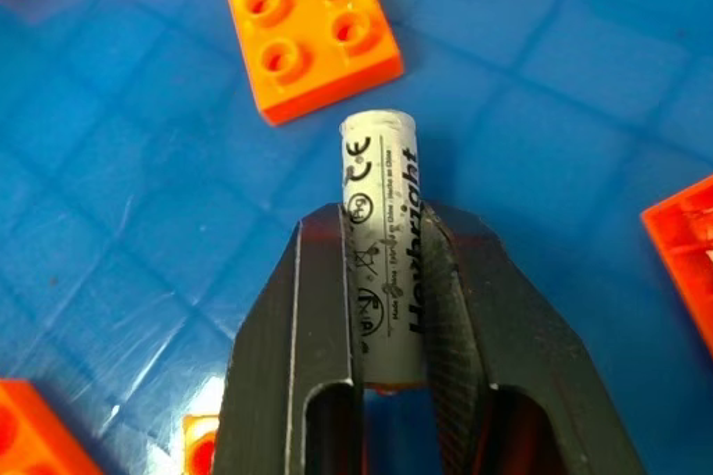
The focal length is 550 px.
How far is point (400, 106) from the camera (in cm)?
11.8
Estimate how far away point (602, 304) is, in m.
0.095
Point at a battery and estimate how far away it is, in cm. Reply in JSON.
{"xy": [381, 168], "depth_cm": 9.5}
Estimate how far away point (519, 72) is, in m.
0.113
